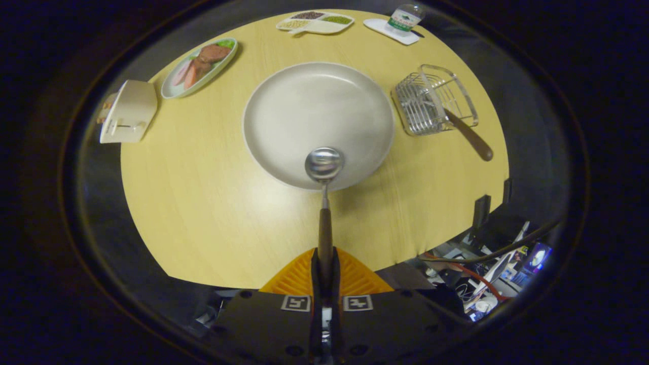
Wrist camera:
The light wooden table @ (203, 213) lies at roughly 0.23 metres from the camera.
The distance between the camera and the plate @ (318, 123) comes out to 0.22 metres.
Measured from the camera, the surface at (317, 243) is 0.25 metres away.
